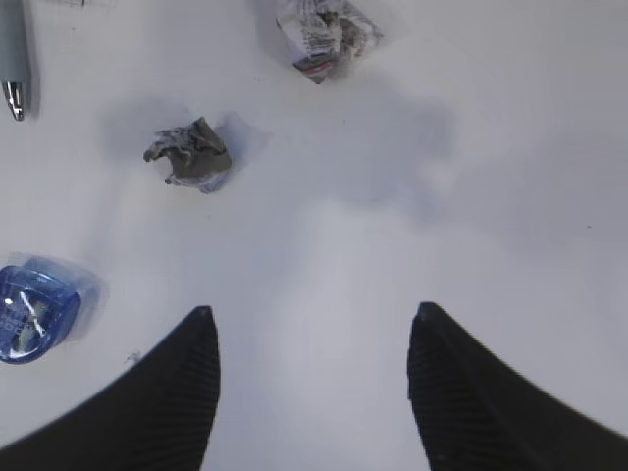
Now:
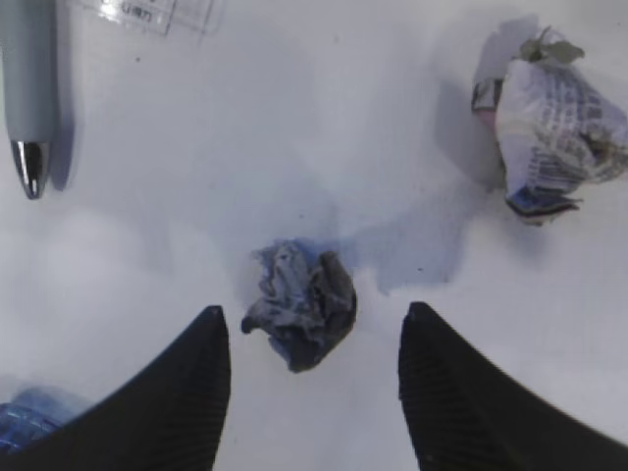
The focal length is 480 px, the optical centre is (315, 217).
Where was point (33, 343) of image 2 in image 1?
[29, 226]
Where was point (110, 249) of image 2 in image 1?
[71, 152]
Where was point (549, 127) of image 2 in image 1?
[302, 13]
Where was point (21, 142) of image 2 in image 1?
[8, 83]
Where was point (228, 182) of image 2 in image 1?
[138, 95]
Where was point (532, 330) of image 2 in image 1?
[351, 162]
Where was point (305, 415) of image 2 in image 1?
[216, 250]
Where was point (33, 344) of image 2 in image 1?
[29, 227]
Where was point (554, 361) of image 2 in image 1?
[371, 182]
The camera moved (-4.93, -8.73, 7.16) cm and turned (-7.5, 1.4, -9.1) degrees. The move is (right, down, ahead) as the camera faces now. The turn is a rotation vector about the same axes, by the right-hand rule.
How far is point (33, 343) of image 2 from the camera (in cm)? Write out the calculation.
In image 1: (29, 226)
Lens distortion: small
Corrected for the turn = (29, 226) rotated by (7.5, -1.4, 9.1) degrees = (16, 115)
Parallax in y = 115 - 343 = -228 px
Pixels from centre = 115 - 217 = -102 px
Depth = (focal length × move down - pixels from centre × move ahead) / parallax = (480 × (-8.73) - (-102) × 7.16) / (-228) = (-4190.4 - (-730.32)) / (-228) = -3460.08 / (-228) = 15.2 cm
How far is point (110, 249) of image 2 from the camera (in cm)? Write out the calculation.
In image 1: (71, 152)
Lens distortion: small
Corrected for the turn = (71, 152) rotated by (7.5, -1.4, 9.1) degrees = (67, 44)
Parallax in y = 44 - 249 = -205 px
Pixels from centre = 44 - 217 = -173 px
Depth = (focal length × move down - pixels from centre × move ahead) / parallax = (480 × (-8.73) - (-173) × 7.16) / (-205) = (-4190.4 - (-1238.68)) / (-205) = -2951.72 / (-205) = 14.4 cm
